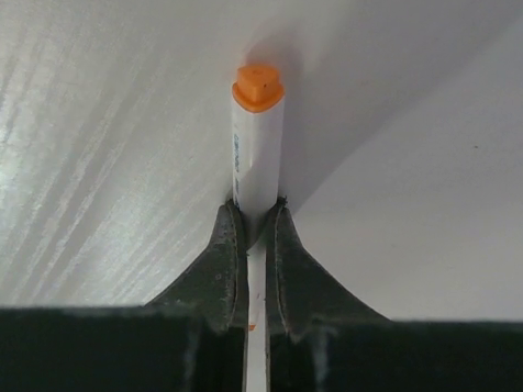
Query: Jaw opening for the orange cap?
Result: 0.013m
